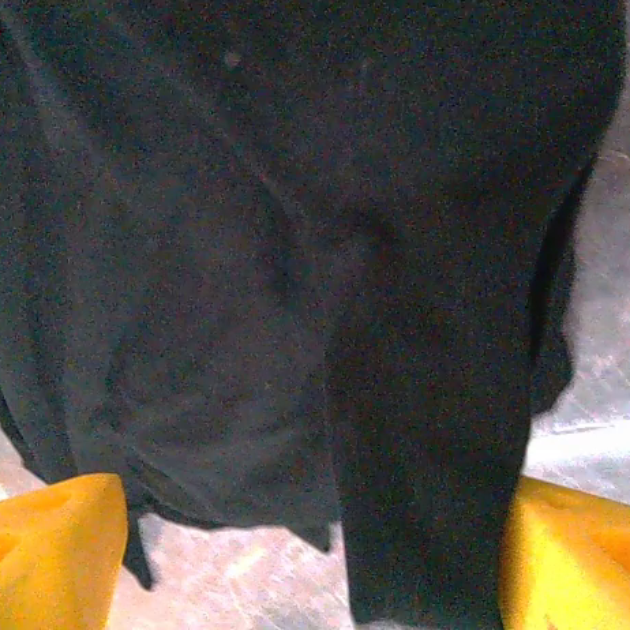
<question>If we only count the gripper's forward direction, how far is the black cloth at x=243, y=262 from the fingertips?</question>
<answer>That'd be 10.9 centimetres.</answer>
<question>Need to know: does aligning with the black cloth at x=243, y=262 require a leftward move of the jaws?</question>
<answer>yep</answer>
